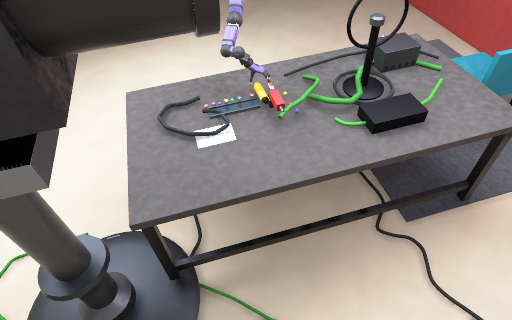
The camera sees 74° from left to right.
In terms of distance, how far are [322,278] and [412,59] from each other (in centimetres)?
156.5

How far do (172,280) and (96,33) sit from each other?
66.22 inches

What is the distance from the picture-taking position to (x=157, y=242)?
1.77 m

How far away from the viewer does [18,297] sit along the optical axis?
85.33 inches

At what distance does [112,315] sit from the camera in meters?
1.87

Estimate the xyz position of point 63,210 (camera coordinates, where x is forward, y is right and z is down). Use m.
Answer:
(2.619, -1.492, 0.391)

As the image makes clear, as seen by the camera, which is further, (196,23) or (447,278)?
(447,278)

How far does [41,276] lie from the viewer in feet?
5.29

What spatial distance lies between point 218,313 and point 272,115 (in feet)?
4.05

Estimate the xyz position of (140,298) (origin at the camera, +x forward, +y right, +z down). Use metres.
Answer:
(2.025, -0.692, 0.830)

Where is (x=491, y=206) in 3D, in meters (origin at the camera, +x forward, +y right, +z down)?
(2.430, 1.694, 0.334)

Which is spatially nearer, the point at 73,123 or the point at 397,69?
the point at 397,69

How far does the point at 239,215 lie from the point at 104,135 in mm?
1615

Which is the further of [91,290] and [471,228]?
[471,228]

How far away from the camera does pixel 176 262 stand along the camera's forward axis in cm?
205.5

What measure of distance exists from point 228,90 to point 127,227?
1.25m

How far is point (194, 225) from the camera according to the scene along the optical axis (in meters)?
2.46

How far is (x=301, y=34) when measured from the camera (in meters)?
4.31

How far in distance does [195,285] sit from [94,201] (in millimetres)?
1147

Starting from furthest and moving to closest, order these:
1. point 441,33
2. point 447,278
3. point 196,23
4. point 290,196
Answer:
point 441,33 > point 290,196 > point 447,278 > point 196,23

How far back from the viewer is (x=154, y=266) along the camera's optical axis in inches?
85.28

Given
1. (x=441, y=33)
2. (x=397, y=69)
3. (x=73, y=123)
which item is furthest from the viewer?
(x=441, y=33)

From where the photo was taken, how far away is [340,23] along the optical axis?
4.45 metres
